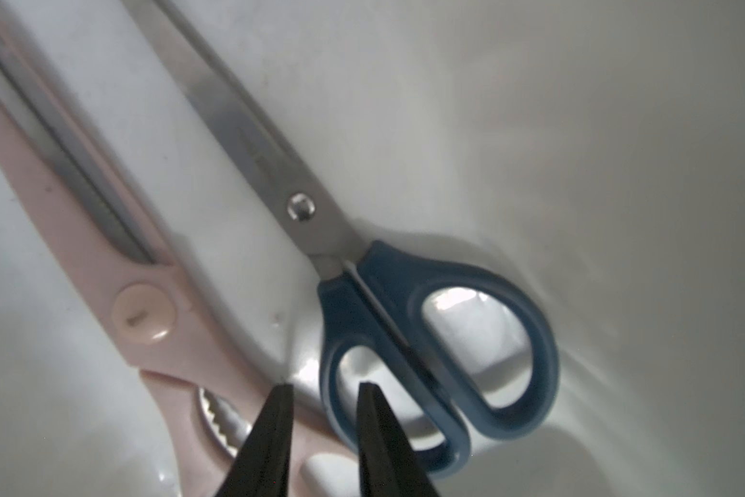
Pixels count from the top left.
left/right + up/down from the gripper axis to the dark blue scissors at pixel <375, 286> Right 14 mm and up 30 mm.
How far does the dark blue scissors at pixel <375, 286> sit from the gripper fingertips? About 35 mm.
